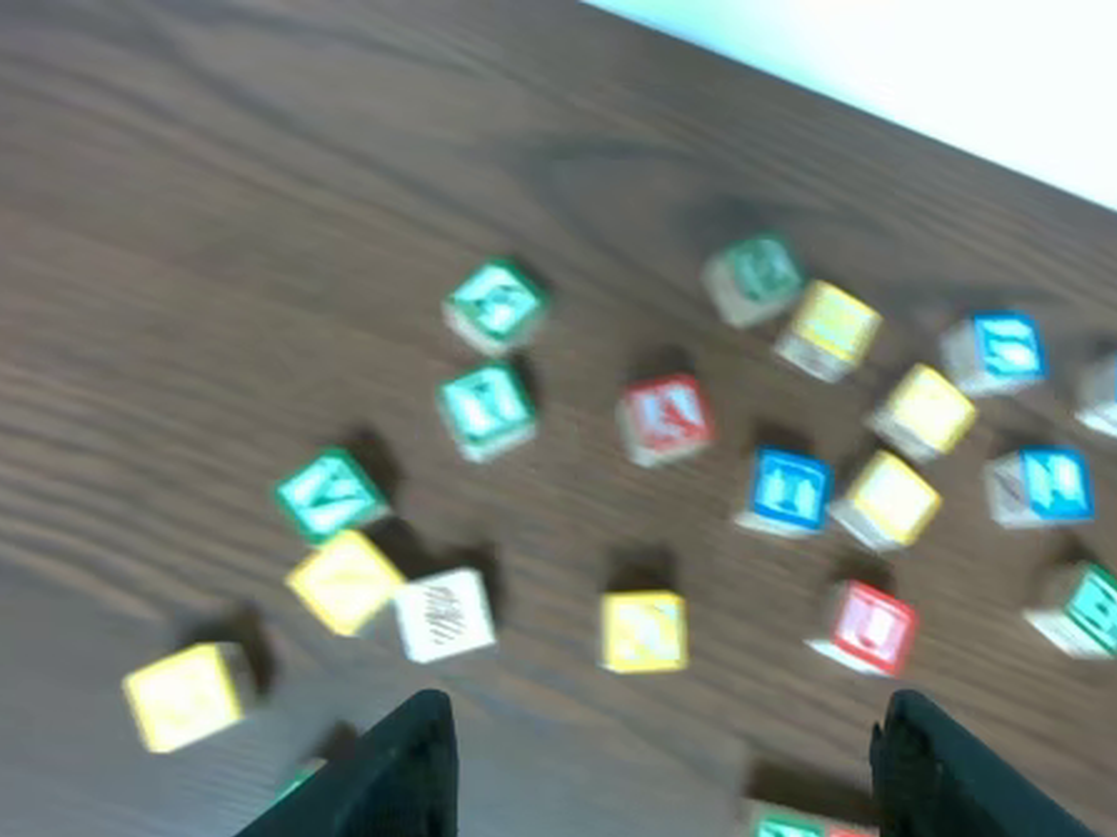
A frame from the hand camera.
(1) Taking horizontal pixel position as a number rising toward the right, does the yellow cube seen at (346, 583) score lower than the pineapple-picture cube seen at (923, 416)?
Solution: Yes.
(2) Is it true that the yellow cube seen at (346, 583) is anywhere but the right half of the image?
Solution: Yes.
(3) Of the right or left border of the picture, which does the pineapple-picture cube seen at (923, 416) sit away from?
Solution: Left.
